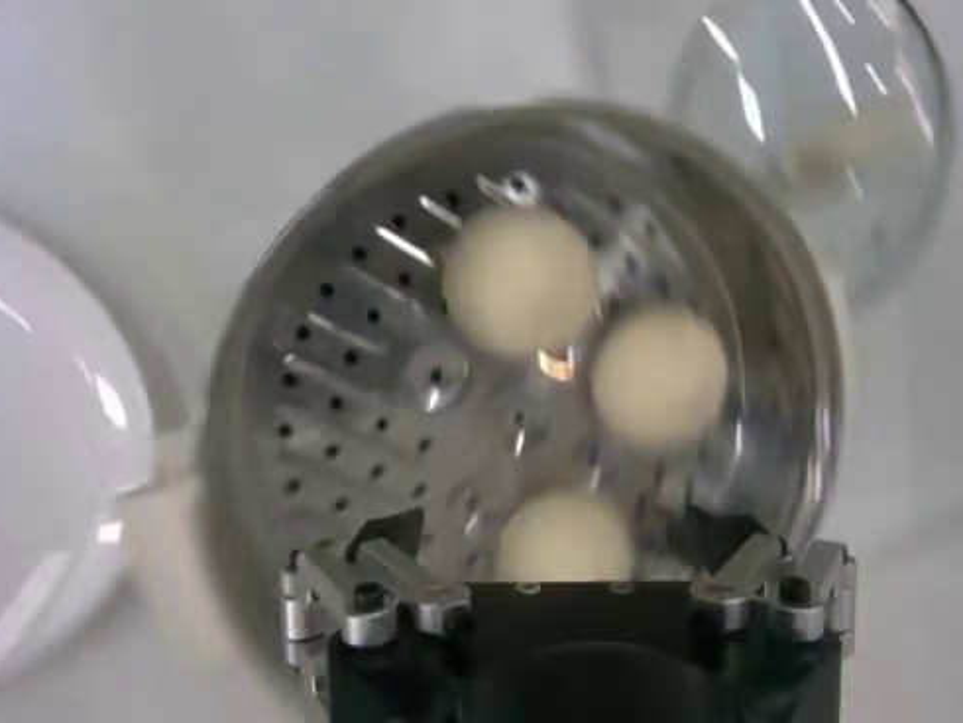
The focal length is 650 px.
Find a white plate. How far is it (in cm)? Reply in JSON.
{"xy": [24, 427], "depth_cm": 39.2}
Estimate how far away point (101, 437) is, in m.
0.401
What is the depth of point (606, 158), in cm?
33.0
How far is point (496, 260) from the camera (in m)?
0.300
